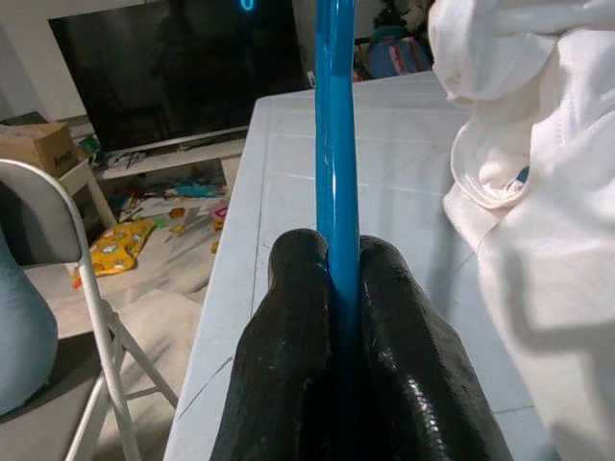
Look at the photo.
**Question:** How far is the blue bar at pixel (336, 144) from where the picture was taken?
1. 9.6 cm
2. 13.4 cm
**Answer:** 1

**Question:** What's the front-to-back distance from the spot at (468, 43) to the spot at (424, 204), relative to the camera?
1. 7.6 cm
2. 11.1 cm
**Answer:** 1

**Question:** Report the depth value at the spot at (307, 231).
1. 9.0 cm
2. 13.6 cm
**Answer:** 1

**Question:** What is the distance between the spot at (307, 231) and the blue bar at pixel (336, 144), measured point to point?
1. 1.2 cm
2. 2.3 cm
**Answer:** 2

